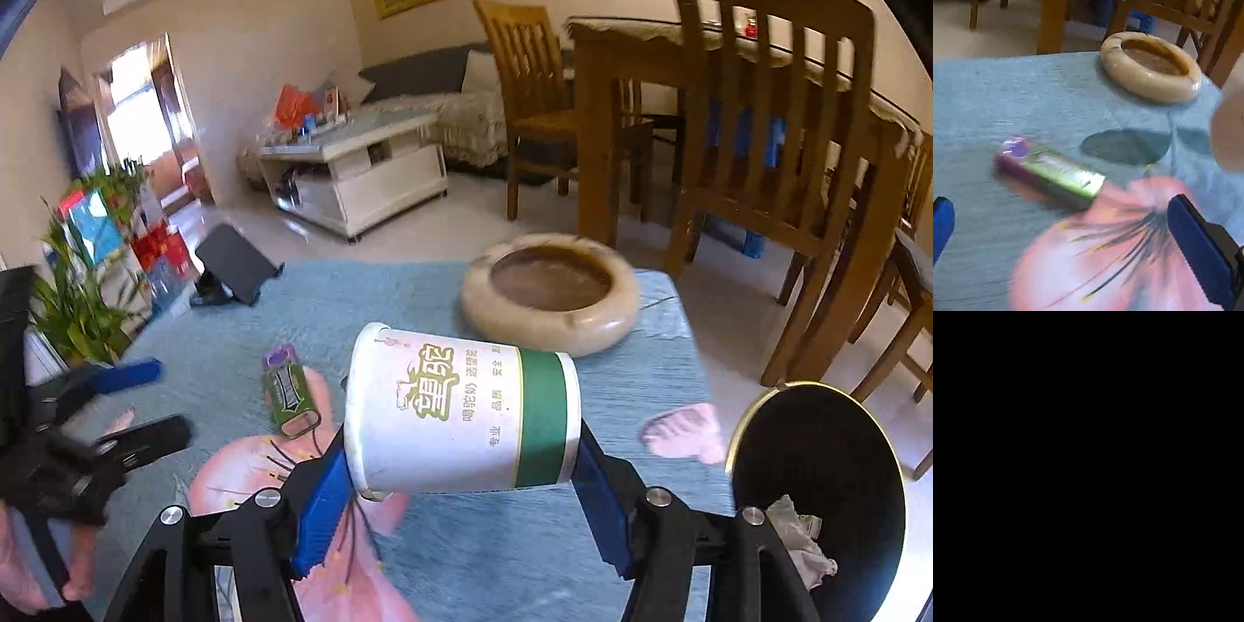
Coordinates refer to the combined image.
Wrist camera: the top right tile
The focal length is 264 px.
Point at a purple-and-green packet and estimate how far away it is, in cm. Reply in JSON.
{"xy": [1051, 173], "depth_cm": 18.5}
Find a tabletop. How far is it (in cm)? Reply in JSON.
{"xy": [959, 104], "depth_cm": 23.9}
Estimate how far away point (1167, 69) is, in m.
0.33
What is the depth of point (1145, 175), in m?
0.22
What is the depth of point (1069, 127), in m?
0.24
